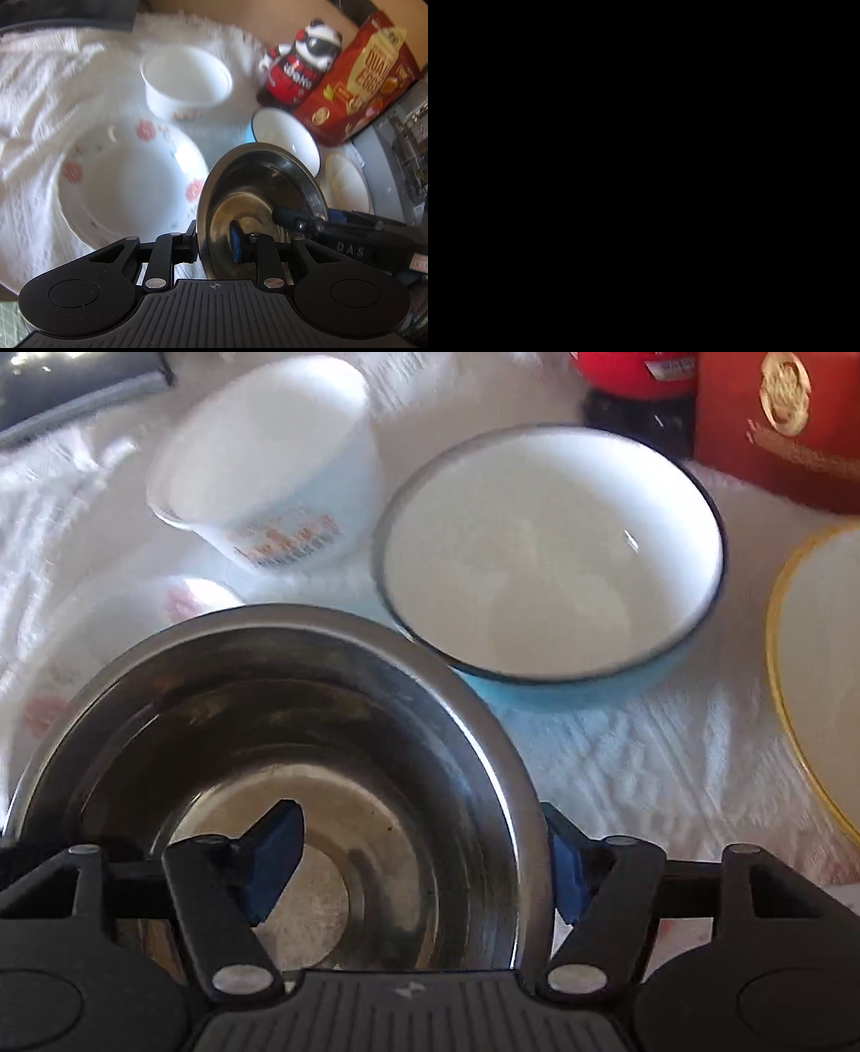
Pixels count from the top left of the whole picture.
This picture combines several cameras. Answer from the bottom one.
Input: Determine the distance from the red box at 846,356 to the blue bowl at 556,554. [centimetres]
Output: approx 18 centimetres
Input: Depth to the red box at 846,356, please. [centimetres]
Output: I'd estimate 17 centimetres.
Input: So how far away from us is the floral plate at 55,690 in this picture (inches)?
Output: 12 inches or so.
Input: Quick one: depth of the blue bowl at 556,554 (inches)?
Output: Estimated at 10 inches.
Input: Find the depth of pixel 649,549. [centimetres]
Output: Maybe 22 centimetres.
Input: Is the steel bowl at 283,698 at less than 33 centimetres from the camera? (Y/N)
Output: Y
